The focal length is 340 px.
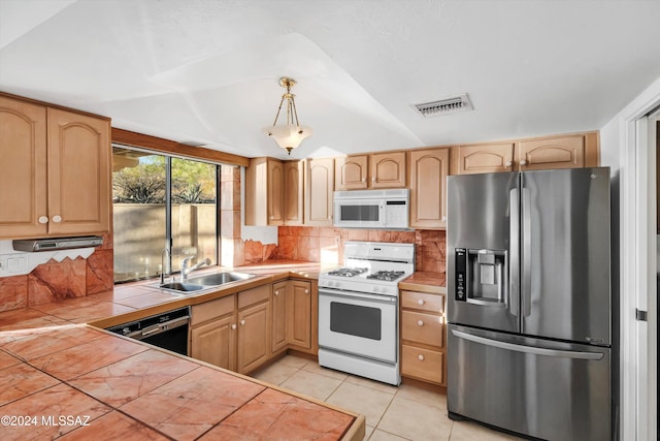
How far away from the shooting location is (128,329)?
194cm

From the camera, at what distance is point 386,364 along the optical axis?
2.79 meters

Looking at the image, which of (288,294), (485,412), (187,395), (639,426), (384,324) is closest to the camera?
(187,395)

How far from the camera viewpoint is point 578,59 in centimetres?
134

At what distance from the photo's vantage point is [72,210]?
6.52 ft

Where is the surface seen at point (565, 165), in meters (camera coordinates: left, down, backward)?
(-1.75, -0.41, -2.51)

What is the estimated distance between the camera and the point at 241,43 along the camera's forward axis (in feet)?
4.15

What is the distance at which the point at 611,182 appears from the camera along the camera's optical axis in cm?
213

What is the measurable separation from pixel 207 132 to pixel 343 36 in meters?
1.81

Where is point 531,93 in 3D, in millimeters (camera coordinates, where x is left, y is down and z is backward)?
(-1022, -643, -1715)

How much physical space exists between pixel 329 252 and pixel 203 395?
111 inches

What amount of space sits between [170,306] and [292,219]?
5.78 ft

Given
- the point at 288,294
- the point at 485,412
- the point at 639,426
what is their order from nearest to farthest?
the point at 639,426, the point at 485,412, the point at 288,294

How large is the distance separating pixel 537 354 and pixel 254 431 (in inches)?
77.0

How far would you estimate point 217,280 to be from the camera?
126 inches

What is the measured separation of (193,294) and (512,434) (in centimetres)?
232

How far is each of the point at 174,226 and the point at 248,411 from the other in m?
2.53

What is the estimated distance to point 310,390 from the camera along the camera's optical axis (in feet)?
8.92

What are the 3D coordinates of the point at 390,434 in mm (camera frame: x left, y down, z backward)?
(-395, 1396, -2213)

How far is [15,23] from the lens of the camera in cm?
110

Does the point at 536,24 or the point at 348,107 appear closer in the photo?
the point at 536,24

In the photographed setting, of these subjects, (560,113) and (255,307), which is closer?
(560,113)

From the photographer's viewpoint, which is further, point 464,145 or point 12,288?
point 464,145
